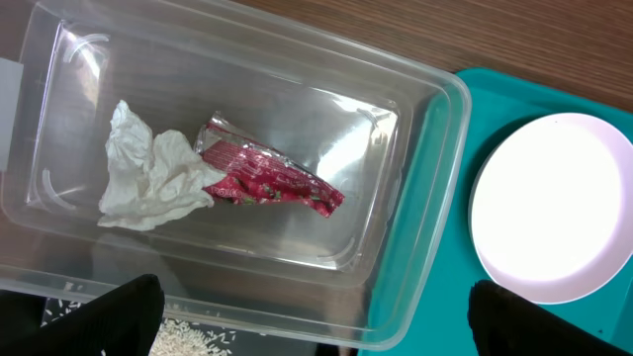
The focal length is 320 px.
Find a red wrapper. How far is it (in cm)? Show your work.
Pixel: (267, 179)
Edges: (247, 203), (280, 152)
Span in pixels = sqrt((280 - 247)^2 + (203 - 152)^2) = 61 px
Real span ≈ 5.0 cm
Depth = focal length * real span / span in pixels = 320 * 5.0 / 61 = 26.2 cm
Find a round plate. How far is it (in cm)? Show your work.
Pixel: (552, 194)
Edges: (551, 115), (551, 303)
Span in pixels = 303 - 115 = 188 px
Real span ≈ 18.5 cm
Depth = focal length * real span / span in pixels = 320 * 18.5 / 188 = 31.5 cm
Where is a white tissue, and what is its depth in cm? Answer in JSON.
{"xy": [161, 174], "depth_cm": 23.9}
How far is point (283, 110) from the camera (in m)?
0.287
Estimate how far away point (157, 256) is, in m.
0.289
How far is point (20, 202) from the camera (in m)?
0.264
